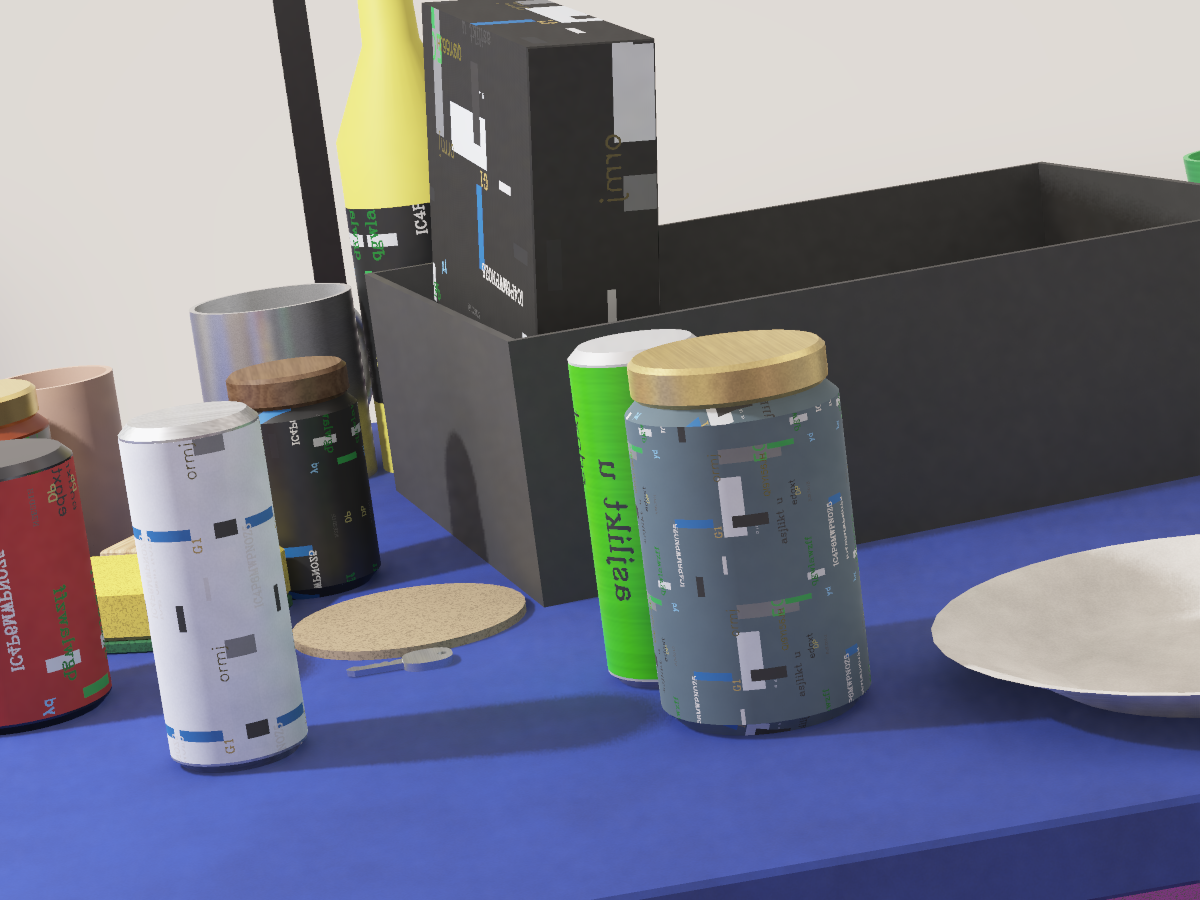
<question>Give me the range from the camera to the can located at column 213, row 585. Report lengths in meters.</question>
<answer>1.02 m.</answer>
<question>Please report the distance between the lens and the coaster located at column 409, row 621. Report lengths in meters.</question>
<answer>The coaster located at column 409, row 621 sits about 1.21 m away.</answer>
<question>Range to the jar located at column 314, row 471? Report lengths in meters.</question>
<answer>It's 1.27 m away.</answer>
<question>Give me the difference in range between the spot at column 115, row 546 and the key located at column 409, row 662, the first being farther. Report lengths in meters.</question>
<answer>Approximately 0.21 m.</answer>
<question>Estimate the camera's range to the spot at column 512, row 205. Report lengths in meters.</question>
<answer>About 1.28 m from the camera.</answer>
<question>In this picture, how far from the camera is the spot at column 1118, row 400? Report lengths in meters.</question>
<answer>I'd say 1.28 m.</answer>
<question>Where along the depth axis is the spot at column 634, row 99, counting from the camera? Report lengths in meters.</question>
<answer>Close to 1.25 m.</answer>
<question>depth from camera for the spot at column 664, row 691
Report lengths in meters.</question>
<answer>1.02 m, roughly.</answer>
